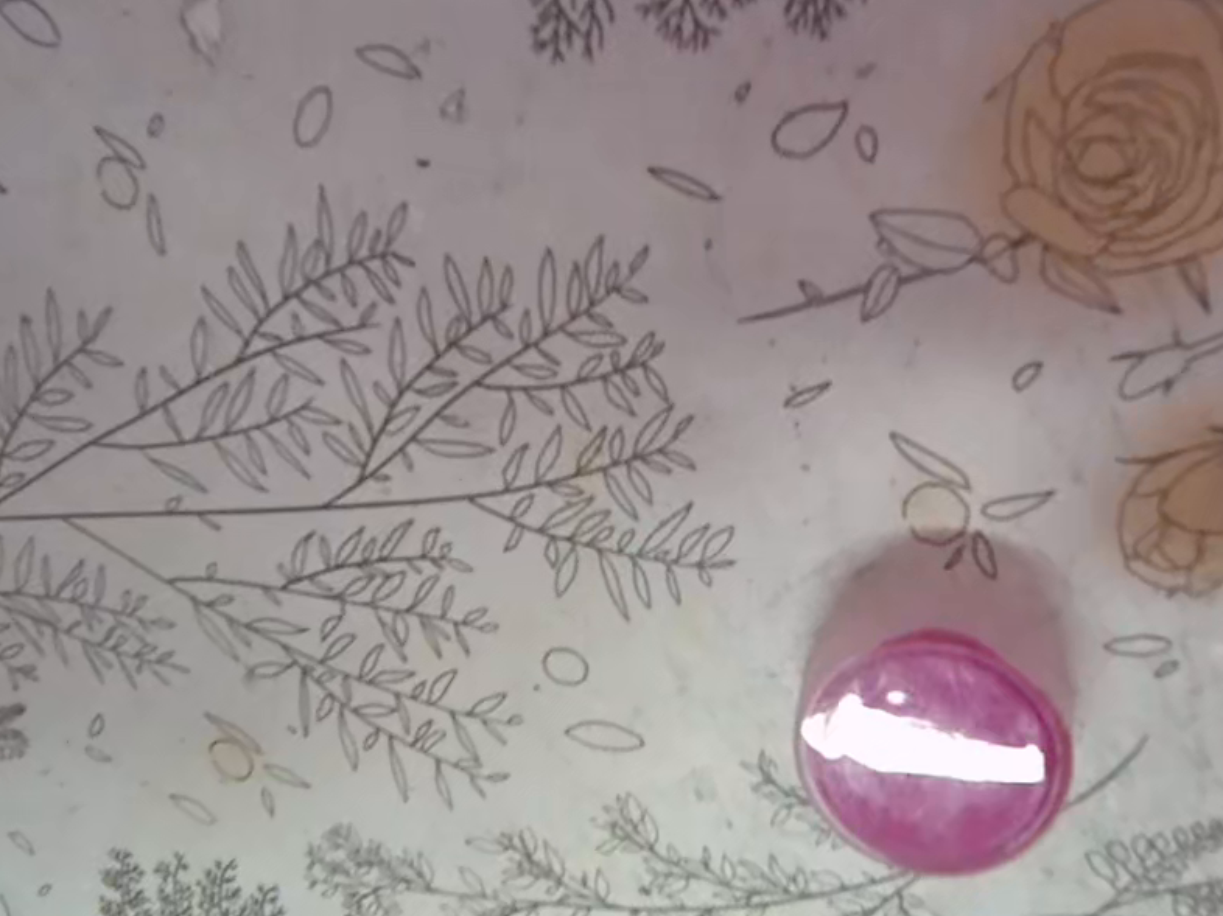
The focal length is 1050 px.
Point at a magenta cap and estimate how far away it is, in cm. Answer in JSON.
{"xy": [931, 739], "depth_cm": 12.5}
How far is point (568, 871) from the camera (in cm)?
15.9
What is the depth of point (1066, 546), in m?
0.127
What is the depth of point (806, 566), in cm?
13.3
